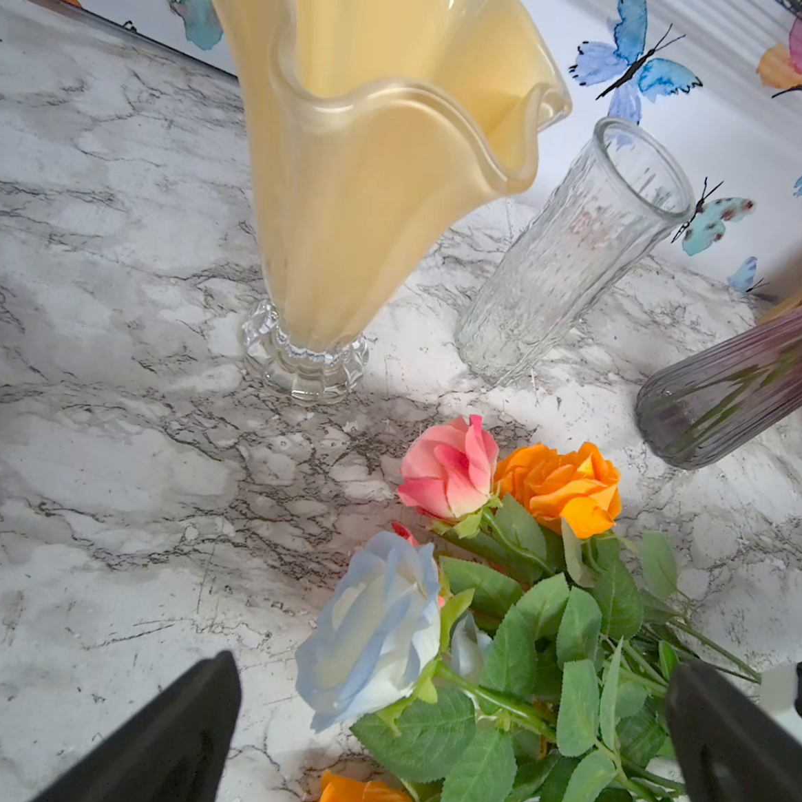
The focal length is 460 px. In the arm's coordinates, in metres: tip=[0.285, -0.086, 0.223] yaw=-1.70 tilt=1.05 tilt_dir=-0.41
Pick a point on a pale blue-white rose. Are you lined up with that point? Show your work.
Pale blue-white rose: at (369, 649)
Going straight down, the gripper lands at: (331, 692)
Offset right in the picture ≈ 0.010 m
Offset up in the picture ≈ 0.013 m
Picture right, in the arm's axes = (cos(yaw), sin(yaw)) = (cos(-1.70), sin(-1.70)) = (-0.129, -0.992)
Picture up, in the arm's axes = (-sin(yaw), cos(yaw)) = (0.992, -0.129)
Move = offset right × picture right + offset up × picture up = 0.010 × (-0.129, -0.992) + 0.013 × (0.992, -0.129) = (0.012, -0.012) m
Goal = tip + move = (0.285, -0.086) + (0.012, -0.012) = (0.297, -0.098) m
Distance to move = √(0.012² + (-0.012)²) = 0.017 m
Lined up (within 0.02 m)? 0.017 < 0.02, so yes
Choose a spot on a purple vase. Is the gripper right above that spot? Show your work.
Purple vase: at (717, 397)
Going straight down, the gripper lands at: (331, 692)
Offset right in the picture ≈ 0.313 m
Offset up in the picture ≈ 0.213 m
Picture right, in the arm's axes = (cos(yaw), sin(yaw)) = (cos(-1.70), sin(-1.70)) = (-0.129, -0.992)
Picture up, in the arm's axes = (-sin(yaw), cos(yaw)) = (0.992, -0.129)
Move = offset right × picture right + offset up × picture up = 0.313 × (-0.129, -0.992) + 0.213 × (0.992, -0.129) = (0.171, -0.338) m
Goal = tip + move = (0.285, -0.086) + (0.171, -0.338) = (0.456, -0.424) m
Distance to move = √(0.171² + (-0.338)²) = 0.379 m
Lined up (within 0.02 m)? 0.379 ≥ 0.02, so no
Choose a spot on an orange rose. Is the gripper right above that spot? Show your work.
Orange rose: at (566, 486)
Going straight down, the gripper lands at: (331, 692)
Offset right in the picture ≈ 0.134 m
Offset up in the picture ≈ 0.105 m
Picture right, in the arm's axes = (cos(yaw), sin(yaw)) = (cos(-1.70), sin(-1.70)) = (-0.129, -0.992)
Picture up, in the arm's axes = (-sin(yaw), cos(yaw)) = (0.992, -0.129)
Move = offset right × picture right + offset up × picture up = 0.134 × (-0.129, -0.992) + 0.105 × (0.992, -0.129) = (0.087, -0.146) m
Goal = tip + move = (0.285, -0.086) + (0.087, -0.146) = (0.372, -0.232) m
Distance to move = √(0.087² + (-0.146)²) = 0.170 m
Lined up (within 0.02 m)? 0.170 ≥ 0.02, so no
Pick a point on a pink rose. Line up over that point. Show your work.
Pink rose: at (451, 457)
Going straight down, the gripper lands at: (331, 692)
Offset right in the picture ≈ 0.056 m
Offset up in the picture ≈ 0.109 m
Picture right, in the arm's axes = (cos(yaw), sin(yaw)) = (cos(-1.70), sin(-1.70)) = (-0.129, -0.992)
Picture up, in the arm's axes = (-sin(yaw), cos(yaw)) = (0.992, -0.129)
Move = offset right × picture right + offset up × picture up = 0.056 × (-0.129, -0.992) + 0.109 × (0.992, -0.129) = (0.101, -0.070) m
Goal = tip + move = (0.285, -0.086) + (0.101, -0.070) = (0.386, -0.156) m
Distance to move = √(0.101² + (-0.070)²) = 0.123 m
Lined up before the move (within 0.02 m)? 0.123 ≥ 0.02, so no
